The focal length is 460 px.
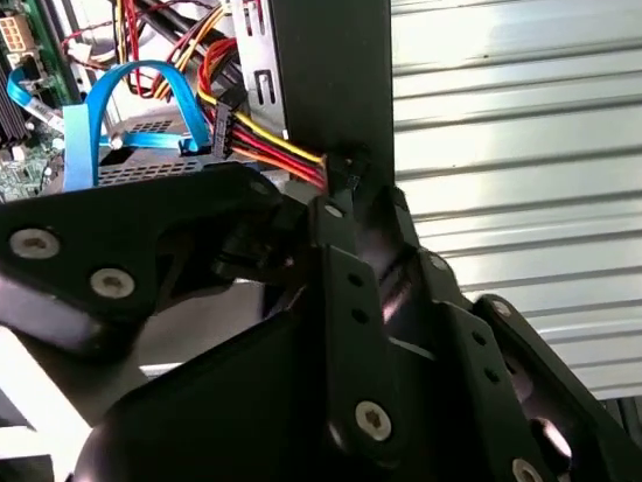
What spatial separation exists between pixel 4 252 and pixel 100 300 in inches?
0.59

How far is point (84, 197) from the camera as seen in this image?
8.1 cm

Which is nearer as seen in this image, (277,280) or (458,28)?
(277,280)

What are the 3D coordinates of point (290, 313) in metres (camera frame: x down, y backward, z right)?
(0.014, -0.090, -0.006)

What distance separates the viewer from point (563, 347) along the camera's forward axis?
46.2 centimetres

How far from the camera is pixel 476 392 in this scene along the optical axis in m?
0.080

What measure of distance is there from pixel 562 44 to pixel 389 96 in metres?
0.228

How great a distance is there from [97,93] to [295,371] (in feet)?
0.377

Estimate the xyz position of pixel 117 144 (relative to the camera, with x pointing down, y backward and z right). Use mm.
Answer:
(-54, -255, -113)

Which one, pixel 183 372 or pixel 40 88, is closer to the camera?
pixel 183 372

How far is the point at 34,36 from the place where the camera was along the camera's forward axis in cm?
28.1

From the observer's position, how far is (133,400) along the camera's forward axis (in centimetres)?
6.1

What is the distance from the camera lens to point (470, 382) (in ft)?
0.267

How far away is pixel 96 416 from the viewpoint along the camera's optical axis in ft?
0.206

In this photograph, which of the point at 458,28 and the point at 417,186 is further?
the point at 417,186

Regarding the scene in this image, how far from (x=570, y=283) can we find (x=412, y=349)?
0.385m

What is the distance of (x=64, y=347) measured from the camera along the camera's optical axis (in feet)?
0.219
